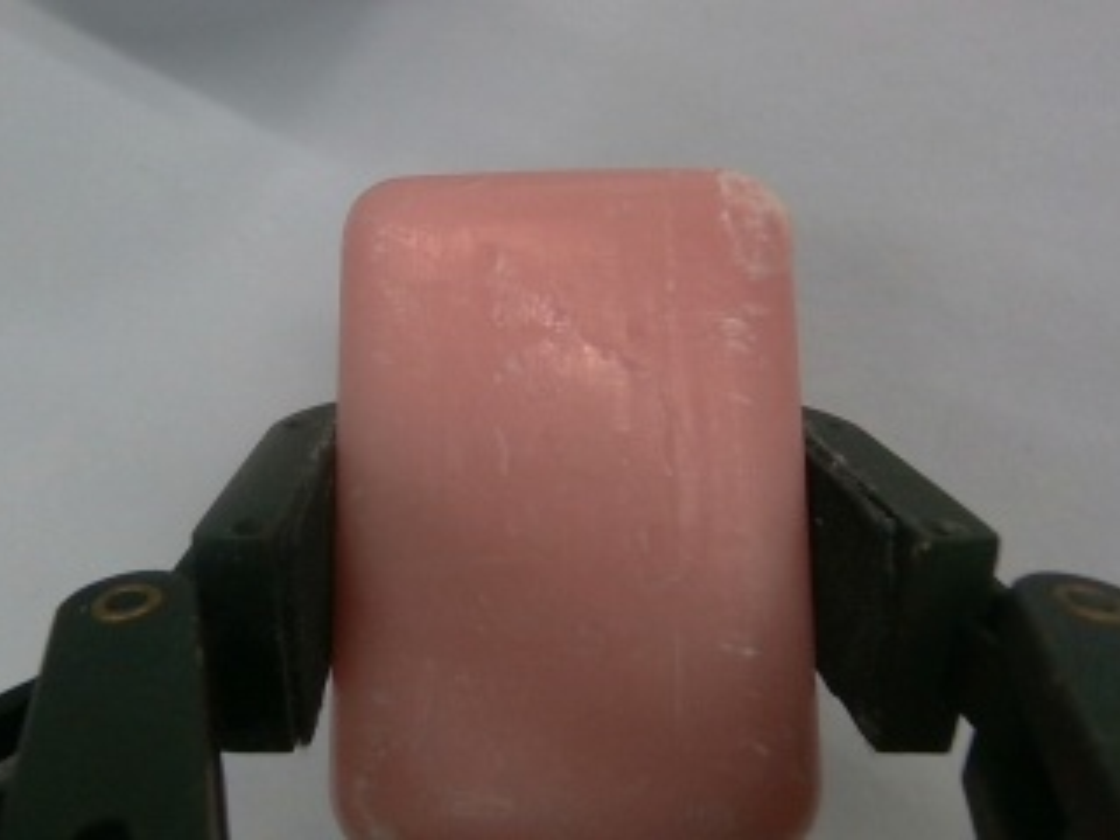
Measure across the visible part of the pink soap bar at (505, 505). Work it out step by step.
Actual size ≈ 4.7 cm
Edges: (337, 505), (803, 505)
Size in pixels = 803 − 337 = 466 px
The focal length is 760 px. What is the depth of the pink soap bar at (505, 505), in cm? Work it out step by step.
Distance from the camera = focal length × actual size / size in pixels = 760 × 4.7 / 466 = 7.7 cm
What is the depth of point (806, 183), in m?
0.138
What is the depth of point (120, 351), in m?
0.151
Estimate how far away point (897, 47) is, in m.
0.140
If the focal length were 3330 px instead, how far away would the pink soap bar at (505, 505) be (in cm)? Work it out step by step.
Distance from the camera = focal length × actual size / size in pixels = 3330 × 4.7 / 466 = 33.6 cm
